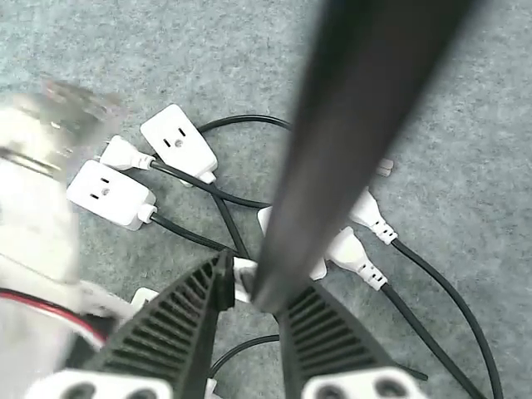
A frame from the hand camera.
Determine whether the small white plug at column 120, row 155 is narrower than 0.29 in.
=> No
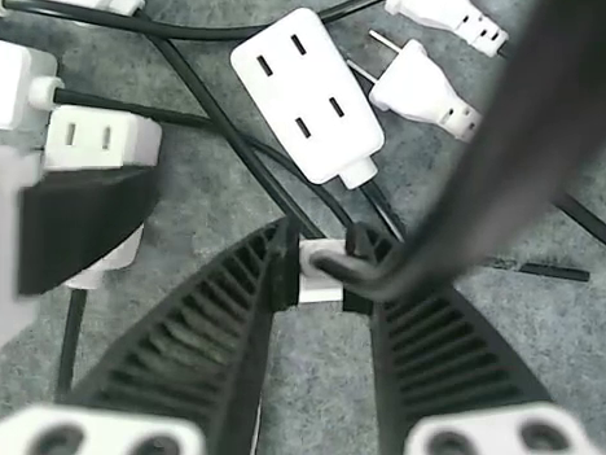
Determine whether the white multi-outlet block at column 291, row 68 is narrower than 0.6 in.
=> No
